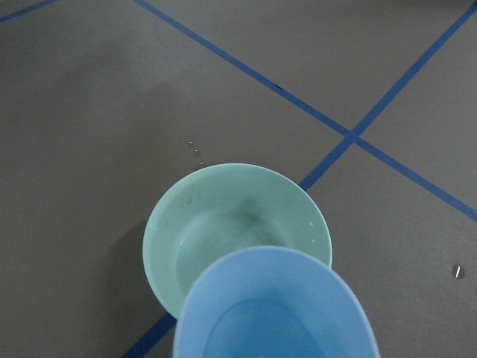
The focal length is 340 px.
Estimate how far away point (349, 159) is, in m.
0.320
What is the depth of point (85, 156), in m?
0.304
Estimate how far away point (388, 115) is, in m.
0.356
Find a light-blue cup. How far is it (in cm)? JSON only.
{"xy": [265, 302], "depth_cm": 17.1}
